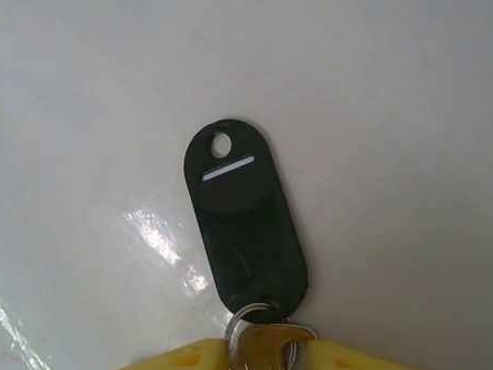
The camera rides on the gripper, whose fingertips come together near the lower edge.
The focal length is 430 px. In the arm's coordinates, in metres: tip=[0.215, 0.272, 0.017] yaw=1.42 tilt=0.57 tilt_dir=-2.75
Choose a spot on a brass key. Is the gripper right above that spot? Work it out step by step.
Brass key: pixel (274, 368)
Where the gripper would land: (269, 357)
Error right in the picture: about 0.000 m
Error up in the picture: about -0.003 m
Picture right, in the arm's axes = (cos(yaw), sin(yaw)) = (cos(1.42), sin(1.42)) = (0.150, 0.989)
Picture up, in the arm's axes = (-sin(yaw), cos(yaw)) = (-0.989, 0.150)
Move = error right * picture right + error up * picture up = 0.000 * (0.150, 0.989) + (-0.003) * (-0.989, 0.150) = (0.003, 0.000) m
Target = tip + move = (0.215, 0.272) + (0.003, 0.000) = (0.218, 0.272) m
Distance to move = sqrt(0.003^2 + 0.000^2) = 0.003 m
Lined up (within 0.02 m)? 0.003 < 0.02, so yes
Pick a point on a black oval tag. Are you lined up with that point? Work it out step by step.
Black oval tag: pixel (246, 224)
Where the gripper would land: (269, 357)
Error right in the picture: about -0.006 m
Error up in the picture: about 0.029 m
Picture right, in the arm's axes = (cos(yaw), sin(yaw)) = (cos(1.42), sin(1.42)) = (0.150, 0.989)
Picture up, in the arm's axes = (-sin(yaw), cos(yaw)) = (-0.989, 0.150)
Move = error right * picture right + error up * picture up = -0.006 * (0.150, 0.989) + 0.029 * (-0.989, 0.150) = (-0.030, -0.002) m
Target = tip + move = (0.215, 0.272) + (-0.030, -0.002) = (0.185, 0.270) m
Distance to move = sqrt((-0.030)^2 + (-0.002)^2) = 0.030 m
Lined up (within 0.02 m)? 0.030 >= 0.02, so no
